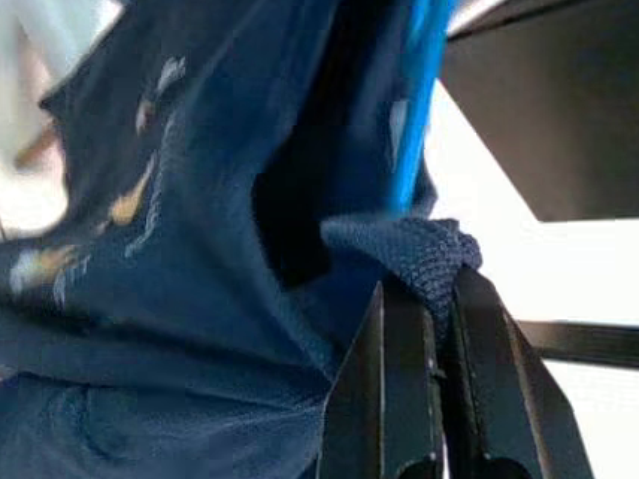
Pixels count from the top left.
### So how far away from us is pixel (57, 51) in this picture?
22.2 inches.

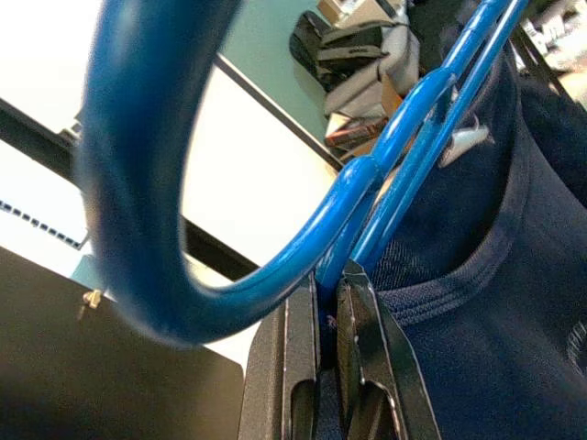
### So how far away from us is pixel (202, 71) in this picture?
2.5 inches.

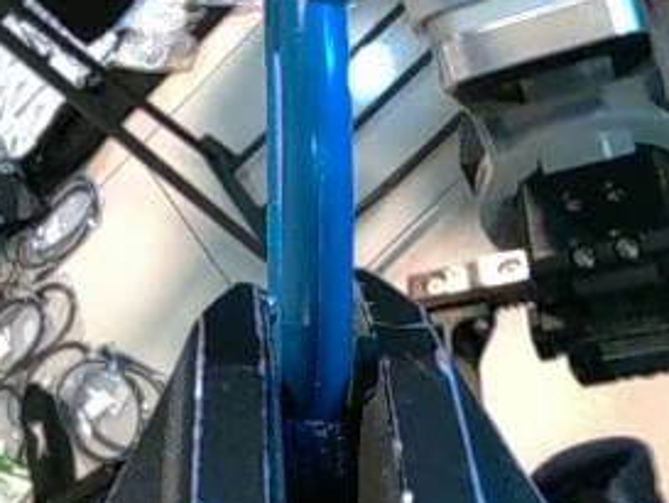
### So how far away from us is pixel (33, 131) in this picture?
61.6 inches.

